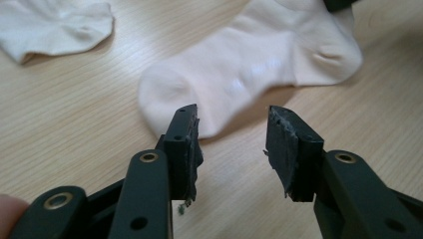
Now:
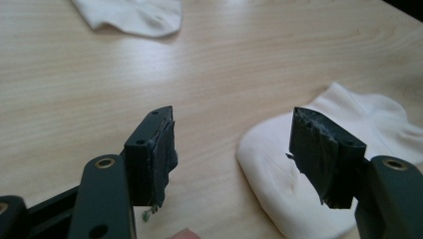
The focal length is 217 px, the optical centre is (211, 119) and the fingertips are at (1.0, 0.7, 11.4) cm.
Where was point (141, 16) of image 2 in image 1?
[67, 32]
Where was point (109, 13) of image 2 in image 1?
[31, 40]
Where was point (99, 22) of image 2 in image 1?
[22, 54]
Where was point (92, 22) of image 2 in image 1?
[15, 56]
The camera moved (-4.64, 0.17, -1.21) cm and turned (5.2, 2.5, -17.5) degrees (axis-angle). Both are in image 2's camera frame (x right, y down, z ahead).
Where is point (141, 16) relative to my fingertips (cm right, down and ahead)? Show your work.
In image 1: (67, 32)
Lens distortion: small
With the camera's turn undone = (67, 32) rotated by (-5.2, -2.5, 17.5) degrees = (89, 12)
Parallax in x = 89 − 141 = -52 px
Pixels from centre = 89 − 211 = -122 px
Depth = (focal length × move right − pixels from centre × move ahead) / parallax = (217 × (-4.64) − (-122) × (-1.21)) / (-52) = (-1006.88 − 147.62) / (-52) = -1154.5 / (-52) = 22.2 cm
Right of the camera ≈ -7.3 cm
Down from the camera ≈ -10.7 cm
Offset = (right, down, depth) − fingertips = (-7.3, -10.7, 22.2) − (1.0, 0.7, 11.4) = (-8.3, -11.4, 10.8) cm
If I closed now, would that point be between the fingertips? no
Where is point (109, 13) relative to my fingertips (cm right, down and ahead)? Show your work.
In image 1: (31, 40)
Lens distortion: small
With the camera's turn undone = (31, 40) rotated by (-5.2, -2.5, 17.5) degrees = (52, 8)
Parallax in x = 52 − 109 = -57 px
Pixels from centre = 52 − 211 = -159 px
Depth = (focal length × move right − pixels from centre × move ahead) / parallax = (217 × (-4.64) − (-159) × (-1.21)) / (-57) = (-1006.88 − 192.39) / (-57) = -1199.27 / (-57) = 21.0 cm
Right of the camera ≈ -10.0 cm
Down from the camera ≈ -10.5 cm
Offset = (right, down, depth) − fingertips = (-10.0, -10.5, 21.0) − (1.0, 0.7, 11.4) = (-11.0, -11.2, 9.6) cm
If I closed now, would that point be between the fingertips? no
